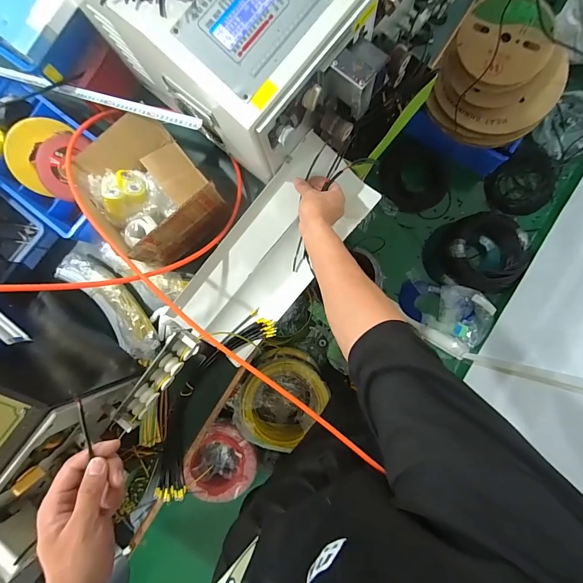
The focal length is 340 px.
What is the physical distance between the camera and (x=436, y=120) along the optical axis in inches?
50.41

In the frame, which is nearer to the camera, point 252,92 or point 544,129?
point 252,92

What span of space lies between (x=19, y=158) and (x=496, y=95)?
53.20 inches

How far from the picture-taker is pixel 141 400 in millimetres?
560

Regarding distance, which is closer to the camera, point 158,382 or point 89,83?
point 158,382

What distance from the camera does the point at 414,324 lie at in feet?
4.520

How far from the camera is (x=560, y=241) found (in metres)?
1.142

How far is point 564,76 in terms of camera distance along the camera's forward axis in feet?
3.620

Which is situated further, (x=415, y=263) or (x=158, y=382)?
(x=415, y=263)

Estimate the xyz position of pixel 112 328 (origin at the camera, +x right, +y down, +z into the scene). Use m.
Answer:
(-0.374, 0.078, 0.710)

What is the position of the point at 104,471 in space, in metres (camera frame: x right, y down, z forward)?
(-0.200, 0.192, 0.363)

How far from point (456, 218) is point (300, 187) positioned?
104.7cm

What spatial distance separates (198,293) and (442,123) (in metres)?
1.143

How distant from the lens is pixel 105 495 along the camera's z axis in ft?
1.218

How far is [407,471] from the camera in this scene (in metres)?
0.254

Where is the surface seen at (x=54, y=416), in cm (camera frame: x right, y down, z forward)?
(-31.1, 16.3, 44.5)

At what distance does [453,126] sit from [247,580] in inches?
55.00

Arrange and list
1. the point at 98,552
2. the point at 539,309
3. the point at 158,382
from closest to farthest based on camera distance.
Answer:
1. the point at 98,552
2. the point at 158,382
3. the point at 539,309

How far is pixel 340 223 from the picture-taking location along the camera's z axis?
67.8cm

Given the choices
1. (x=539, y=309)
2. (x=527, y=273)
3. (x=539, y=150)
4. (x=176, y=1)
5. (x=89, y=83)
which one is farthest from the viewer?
(x=539, y=150)

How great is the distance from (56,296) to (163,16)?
57.3cm

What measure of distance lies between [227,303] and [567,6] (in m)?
1.707

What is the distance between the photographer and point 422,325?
1367mm
